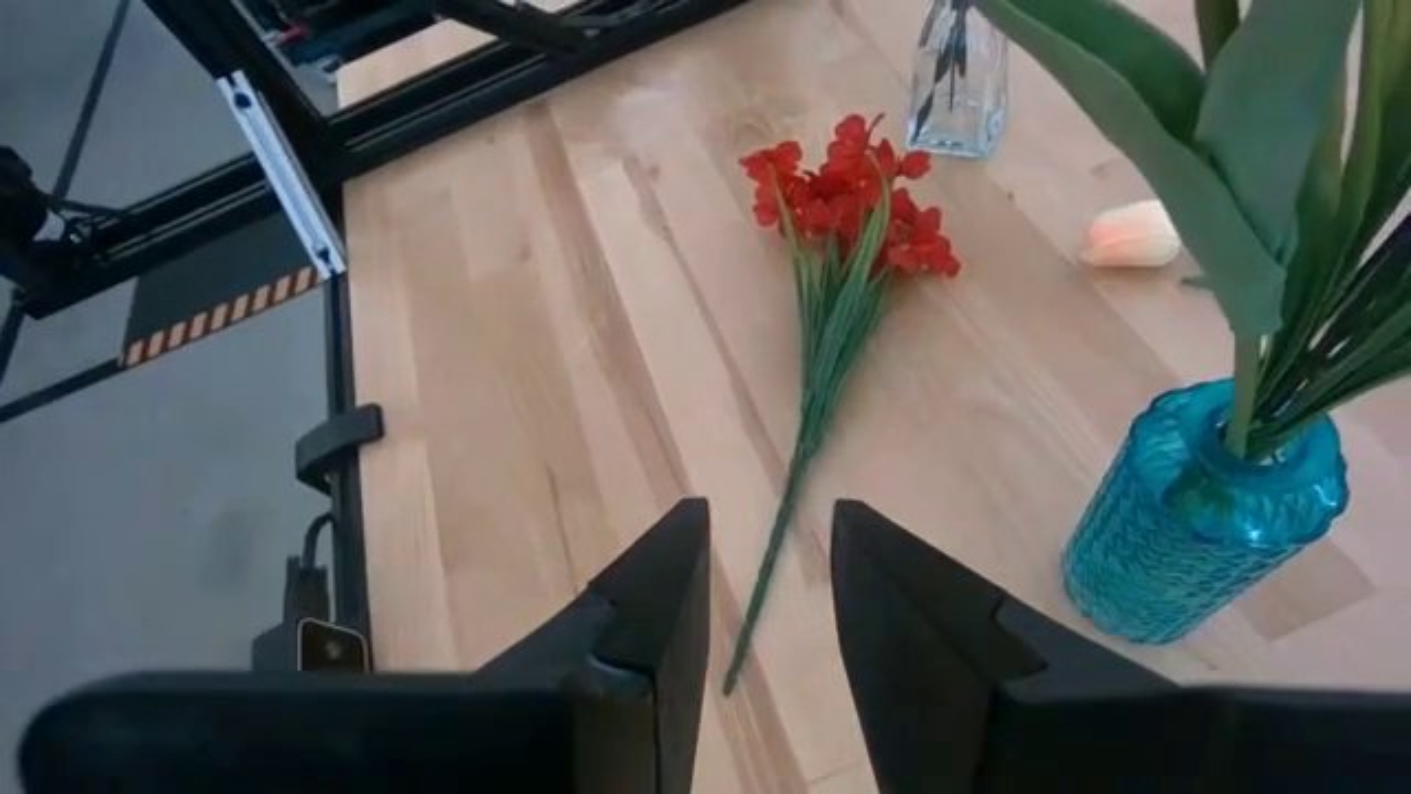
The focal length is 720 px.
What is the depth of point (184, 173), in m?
2.407
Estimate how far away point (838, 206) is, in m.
0.404
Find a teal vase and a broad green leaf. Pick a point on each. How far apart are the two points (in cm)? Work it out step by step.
Teal vase: pixel (1198, 519), depth ~ 19.7 cm
Broad green leaf: pixel (1275, 69), depth ~ 9.7 cm
Difference across the image ~ 9.7 cm
Depth difference = 19.7 - 9.7 = 10.0 cm
Total distance = sqrt(difference across the image**2 + depth difference**2) = sqrt(9.7**2 + 10.0**2) = 13.9 cm
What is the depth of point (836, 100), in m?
0.499
